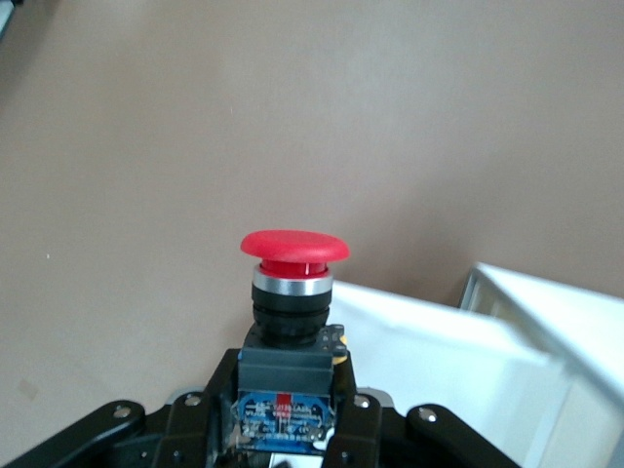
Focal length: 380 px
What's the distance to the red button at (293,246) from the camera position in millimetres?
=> The depth of the red button at (293,246) is 131 millimetres.
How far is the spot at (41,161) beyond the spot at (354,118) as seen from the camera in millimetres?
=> Compared with the spot at (354,118), the spot at (41,161) is farther from the lens by 64 millimetres.
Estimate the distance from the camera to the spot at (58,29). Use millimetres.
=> From the lens, the spot at (58,29) is about 453 millimetres away.
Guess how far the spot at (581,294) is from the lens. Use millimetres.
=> The image puts the spot at (581,294) at a depth of 410 millimetres.
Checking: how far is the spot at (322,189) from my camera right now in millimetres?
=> In camera coordinates, the spot at (322,189) has a depth of 444 millimetres.
